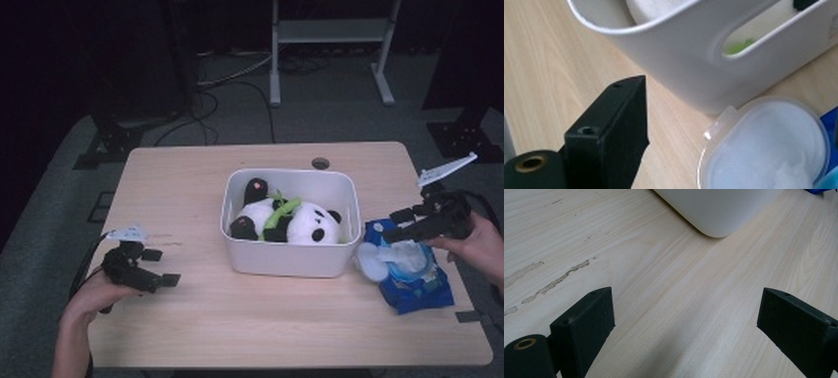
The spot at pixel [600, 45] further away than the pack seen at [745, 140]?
yes
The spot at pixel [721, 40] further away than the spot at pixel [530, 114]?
no
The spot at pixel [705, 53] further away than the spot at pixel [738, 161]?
no
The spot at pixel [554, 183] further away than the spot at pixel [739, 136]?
no
